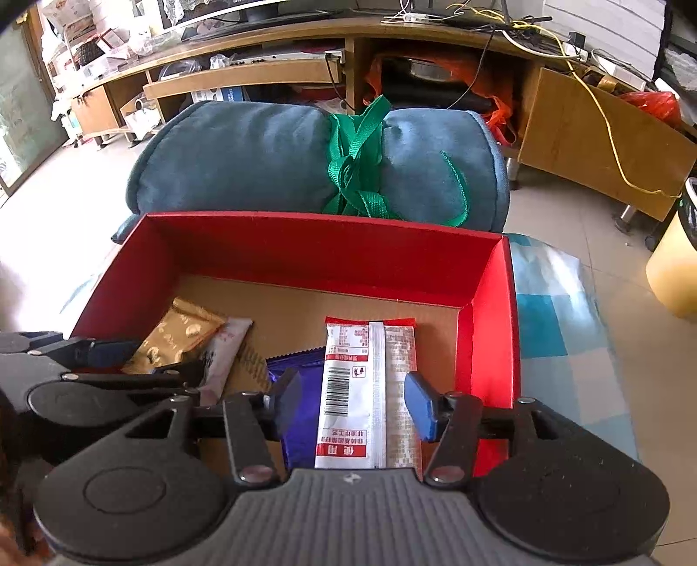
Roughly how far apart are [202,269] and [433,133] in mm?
248

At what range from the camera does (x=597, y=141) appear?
45.3cm

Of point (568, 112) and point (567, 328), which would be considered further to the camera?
point (568, 112)

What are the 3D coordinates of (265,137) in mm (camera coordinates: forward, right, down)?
(262, -79, -151)

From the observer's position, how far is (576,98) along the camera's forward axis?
1.356ft

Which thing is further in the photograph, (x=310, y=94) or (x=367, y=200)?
(x=310, y=94)

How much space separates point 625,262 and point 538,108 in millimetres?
440

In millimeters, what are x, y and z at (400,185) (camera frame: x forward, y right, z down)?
(258, 41, -99)

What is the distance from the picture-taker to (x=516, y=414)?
79mm

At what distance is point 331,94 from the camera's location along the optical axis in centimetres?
78.1

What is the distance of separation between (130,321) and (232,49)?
2.575ft

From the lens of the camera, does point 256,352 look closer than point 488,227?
Yes

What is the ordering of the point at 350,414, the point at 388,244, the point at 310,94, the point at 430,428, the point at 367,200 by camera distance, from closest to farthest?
the point at 430,428
the point at 350,414
the point at 388,244
the point at 367,200
the point at 310,94

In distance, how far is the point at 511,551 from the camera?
0.113 feet

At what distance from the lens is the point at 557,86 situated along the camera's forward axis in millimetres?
418

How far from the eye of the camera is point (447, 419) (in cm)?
9.0

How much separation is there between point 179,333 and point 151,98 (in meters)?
1.005

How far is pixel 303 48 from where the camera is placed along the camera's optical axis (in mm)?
569

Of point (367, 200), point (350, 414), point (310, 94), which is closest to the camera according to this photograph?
point (350, 414)

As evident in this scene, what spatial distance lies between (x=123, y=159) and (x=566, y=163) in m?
1.552

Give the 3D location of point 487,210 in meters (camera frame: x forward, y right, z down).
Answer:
(0.248, 0.114, -0.078)

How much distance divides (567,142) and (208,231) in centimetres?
67.3

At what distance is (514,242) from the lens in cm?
25.9
